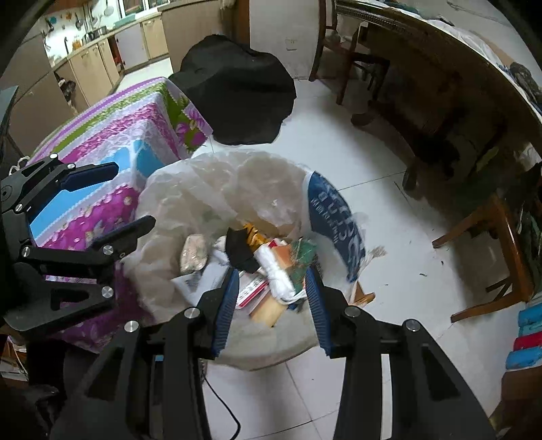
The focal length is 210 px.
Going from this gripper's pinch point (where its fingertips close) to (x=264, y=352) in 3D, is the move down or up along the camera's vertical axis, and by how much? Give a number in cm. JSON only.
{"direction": "down", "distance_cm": 7.1}

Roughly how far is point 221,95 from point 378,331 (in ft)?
3.624

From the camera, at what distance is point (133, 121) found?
272 mm

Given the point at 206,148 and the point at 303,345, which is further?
the point at 206,148

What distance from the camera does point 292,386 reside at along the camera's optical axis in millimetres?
494

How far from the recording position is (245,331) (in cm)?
19.6

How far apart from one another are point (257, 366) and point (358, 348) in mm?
152

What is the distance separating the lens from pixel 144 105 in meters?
0.297

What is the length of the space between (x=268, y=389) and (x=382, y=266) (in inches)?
23.14

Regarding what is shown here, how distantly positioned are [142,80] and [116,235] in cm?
260.0

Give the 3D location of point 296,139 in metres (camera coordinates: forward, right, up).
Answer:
(0.991, 0.122, 0.422)

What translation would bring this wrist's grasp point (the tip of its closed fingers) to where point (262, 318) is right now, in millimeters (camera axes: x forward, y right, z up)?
(127, -15, -91)

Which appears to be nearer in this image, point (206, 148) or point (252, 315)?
point (252, 315)

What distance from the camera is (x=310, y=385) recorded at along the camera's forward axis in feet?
1.625

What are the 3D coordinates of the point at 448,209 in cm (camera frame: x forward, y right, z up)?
(82.1, 94.9, 7.5)

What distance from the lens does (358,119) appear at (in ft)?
3.406

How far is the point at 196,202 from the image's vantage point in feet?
0.878

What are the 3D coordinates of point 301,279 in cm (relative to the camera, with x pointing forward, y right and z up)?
(27.1, 3.8, -7.6)

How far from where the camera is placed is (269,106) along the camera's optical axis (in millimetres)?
1022

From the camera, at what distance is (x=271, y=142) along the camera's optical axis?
0.973 meters

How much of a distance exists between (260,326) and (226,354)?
89 mm

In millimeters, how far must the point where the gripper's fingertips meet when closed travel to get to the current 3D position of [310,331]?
70

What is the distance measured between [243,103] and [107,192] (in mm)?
952

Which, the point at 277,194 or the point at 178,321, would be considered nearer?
the point at 178,321

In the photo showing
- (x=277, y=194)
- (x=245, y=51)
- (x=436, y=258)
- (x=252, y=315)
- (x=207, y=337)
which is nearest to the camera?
(x=207, y=337)

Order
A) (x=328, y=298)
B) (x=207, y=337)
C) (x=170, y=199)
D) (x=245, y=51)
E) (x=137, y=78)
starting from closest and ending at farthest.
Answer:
(x=207, y=337)
(x=328, y=298)
(x=170, y=199)
(x=245, y=51)
(x=137, y=78)

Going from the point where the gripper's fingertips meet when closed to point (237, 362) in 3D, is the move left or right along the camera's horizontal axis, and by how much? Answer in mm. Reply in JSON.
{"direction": "left", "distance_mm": 32}
